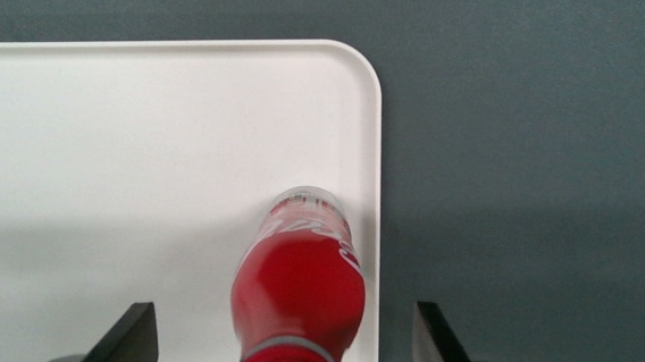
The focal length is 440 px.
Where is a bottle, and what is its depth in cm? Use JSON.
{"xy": [296, 299], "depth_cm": 13.7}
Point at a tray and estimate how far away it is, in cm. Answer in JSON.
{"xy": [112, 171], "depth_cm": 27.5}
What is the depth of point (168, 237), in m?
0.279
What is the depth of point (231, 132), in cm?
27.3
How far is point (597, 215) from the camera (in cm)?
28.2
